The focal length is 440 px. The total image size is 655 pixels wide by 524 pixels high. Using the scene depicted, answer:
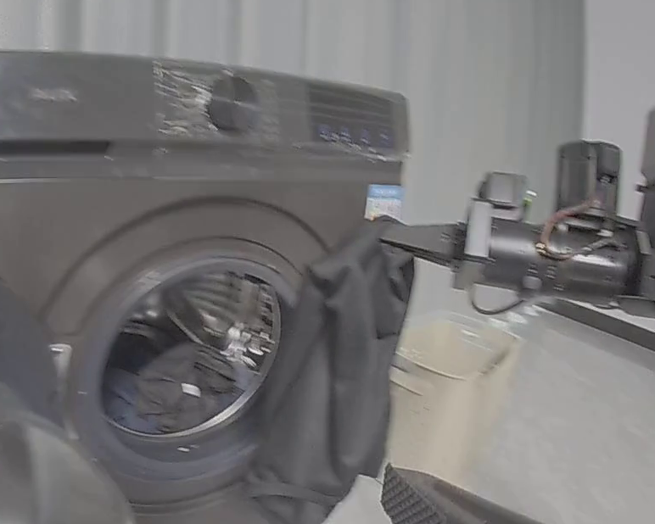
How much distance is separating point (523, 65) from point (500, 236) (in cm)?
187.6

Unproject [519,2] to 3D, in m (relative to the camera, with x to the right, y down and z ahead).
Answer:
(0.893, -1.077, 1.775)

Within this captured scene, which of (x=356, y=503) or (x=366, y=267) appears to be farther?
(x=356, y=503)

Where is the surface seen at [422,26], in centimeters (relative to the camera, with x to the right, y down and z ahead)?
(35.2, -75.8, 140.5)

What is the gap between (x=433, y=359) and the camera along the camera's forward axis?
1321 millimetres

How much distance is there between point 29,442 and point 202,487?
1.268 feet

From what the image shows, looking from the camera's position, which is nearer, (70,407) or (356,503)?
(70,407)

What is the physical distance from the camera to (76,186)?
1.217 feet

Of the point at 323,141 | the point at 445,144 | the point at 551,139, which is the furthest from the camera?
the point at 551,139

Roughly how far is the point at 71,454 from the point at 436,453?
873 millimetres

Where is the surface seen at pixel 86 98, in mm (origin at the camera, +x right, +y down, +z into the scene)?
(-215, -157, 353)

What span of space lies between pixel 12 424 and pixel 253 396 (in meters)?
0.472

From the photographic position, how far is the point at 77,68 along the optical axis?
1.131ft

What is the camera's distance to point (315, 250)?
1.958 feet

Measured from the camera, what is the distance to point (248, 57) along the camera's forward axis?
1071 mm

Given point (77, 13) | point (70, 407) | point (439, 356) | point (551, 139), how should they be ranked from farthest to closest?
1. point (551, 139)
2. point (439, 356)
3. point (77, 13)
4. point (70, 407)

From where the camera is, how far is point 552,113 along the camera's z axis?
213.1cm

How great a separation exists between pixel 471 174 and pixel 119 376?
1.511m

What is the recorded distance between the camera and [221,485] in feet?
1.988

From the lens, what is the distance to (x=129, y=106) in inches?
15.02

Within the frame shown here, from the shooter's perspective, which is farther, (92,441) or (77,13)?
(77,13)

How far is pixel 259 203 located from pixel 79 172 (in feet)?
0.703

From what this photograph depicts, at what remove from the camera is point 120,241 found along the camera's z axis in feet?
1.392
